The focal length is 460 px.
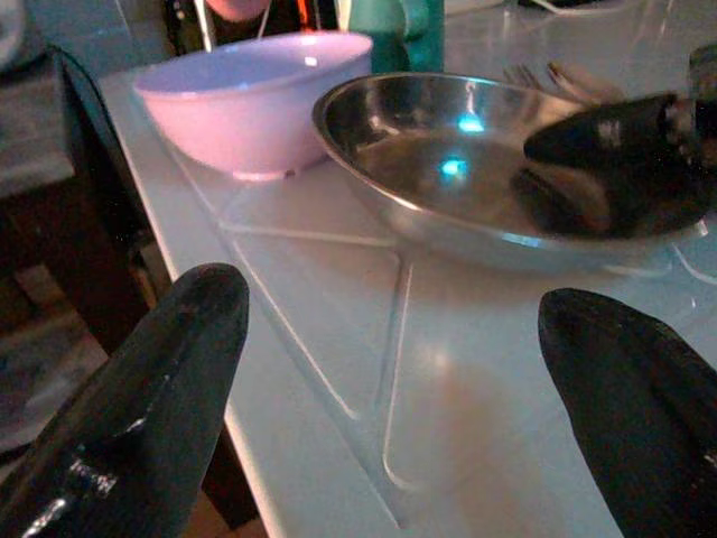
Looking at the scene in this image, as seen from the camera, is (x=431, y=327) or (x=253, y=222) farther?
(x=253, y=222)

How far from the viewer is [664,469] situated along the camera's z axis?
0.061 metres

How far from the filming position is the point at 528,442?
4.75 inches

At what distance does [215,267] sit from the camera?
0.302 ft

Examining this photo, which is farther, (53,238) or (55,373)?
(55,373)

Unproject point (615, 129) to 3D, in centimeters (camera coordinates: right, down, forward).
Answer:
(11.2, -6.1, 19.7)

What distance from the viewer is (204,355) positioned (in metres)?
0.073

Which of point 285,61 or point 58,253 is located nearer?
point 285,61

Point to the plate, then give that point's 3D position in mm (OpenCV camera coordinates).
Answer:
(471, 168), at (58, -52, 238)

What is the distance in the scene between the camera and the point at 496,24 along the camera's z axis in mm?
566

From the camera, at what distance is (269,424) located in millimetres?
136

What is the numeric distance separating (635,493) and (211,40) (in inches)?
29.07

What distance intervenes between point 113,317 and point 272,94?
1.174ft

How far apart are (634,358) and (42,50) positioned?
91.8cm

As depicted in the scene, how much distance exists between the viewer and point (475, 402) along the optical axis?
133 millimetres

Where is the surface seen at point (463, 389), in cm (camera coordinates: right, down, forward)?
(3.1, 3.7, 13.7)

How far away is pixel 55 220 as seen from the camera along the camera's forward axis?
385 millimetres

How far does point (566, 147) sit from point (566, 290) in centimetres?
14.8
